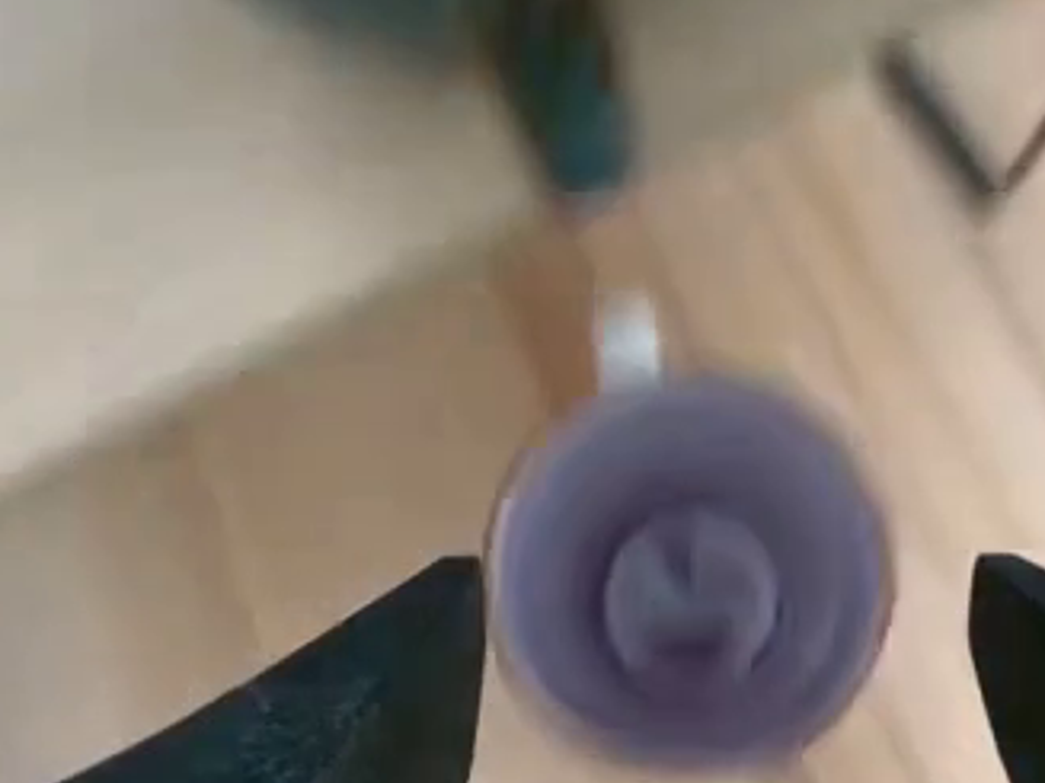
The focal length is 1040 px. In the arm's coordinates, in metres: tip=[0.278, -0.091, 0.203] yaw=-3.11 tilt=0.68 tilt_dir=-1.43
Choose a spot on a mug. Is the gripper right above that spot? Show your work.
Mug: pixel (688, 576)
Going straight down, the gripper lands at: (733, 672)
Gap right in the image ≈ -0.009 m
Gap up in the image ≈ 0.020 m
Image right, in the arm's axes = (cos(yaw), sin(yaw)) = (cos(-3.11), sin(-3.11)) = (-1.000, -0.032)
Image up, in the arm's axes = (-sin(yaw), cos(yaw)) = (0.032, -1.000)
Move = gap right · image right + gap up · image up = -0.009 · (-1.000, -0.032) + 0.020 · (0.032, -1.000) = (0.010, -0.020) m
Goal = tip + move = (0.278, -0.091) + (0.010, -0.020) = (0.288, -0.111) m
Distance to move = √(0.010² + (-0.020)²) = 0.022 m
Lined up (within 0.02 m)? 0.022 ≥ 0.02, so no
